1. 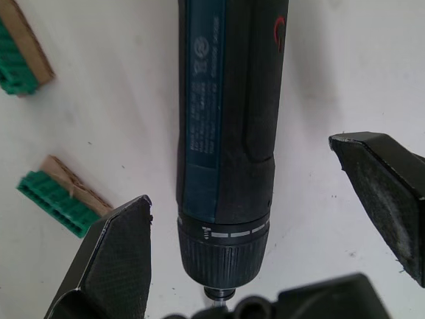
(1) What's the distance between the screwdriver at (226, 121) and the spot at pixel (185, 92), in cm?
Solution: 1.7cm
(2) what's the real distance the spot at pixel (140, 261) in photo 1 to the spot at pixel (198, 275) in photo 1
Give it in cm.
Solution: 3.0cm
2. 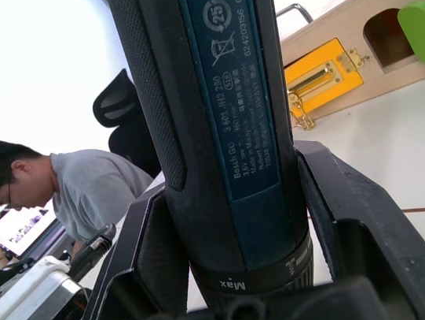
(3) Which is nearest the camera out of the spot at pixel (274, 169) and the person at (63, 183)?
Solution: the spot at pixel (274, 169)
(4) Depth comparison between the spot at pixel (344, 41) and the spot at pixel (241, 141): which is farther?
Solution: the spot at pixel (344, 41)
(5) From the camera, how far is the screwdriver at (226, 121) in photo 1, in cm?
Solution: 9.6cm
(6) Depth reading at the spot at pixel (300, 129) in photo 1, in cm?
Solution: 12.7cm
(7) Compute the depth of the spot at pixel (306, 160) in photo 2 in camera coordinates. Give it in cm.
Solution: 7.3cm
